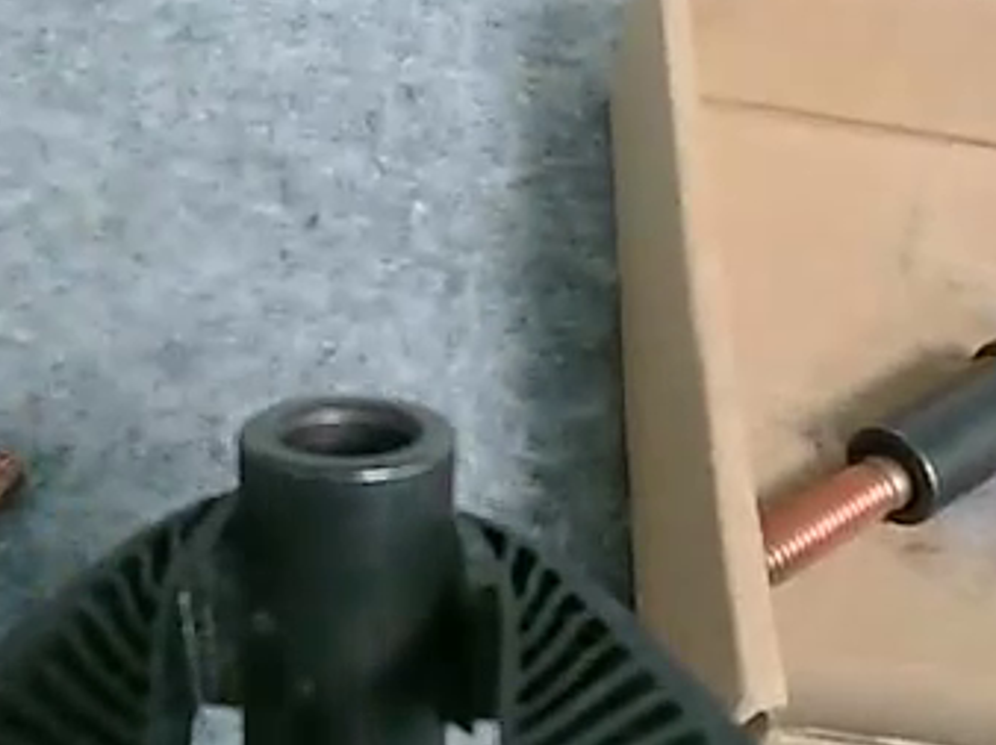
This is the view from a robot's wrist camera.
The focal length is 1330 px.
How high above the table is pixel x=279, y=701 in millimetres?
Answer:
70
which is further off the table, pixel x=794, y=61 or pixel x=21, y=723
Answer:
pixel x=21, y=723
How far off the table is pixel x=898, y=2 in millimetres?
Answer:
33
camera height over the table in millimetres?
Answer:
183
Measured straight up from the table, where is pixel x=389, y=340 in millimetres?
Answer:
0
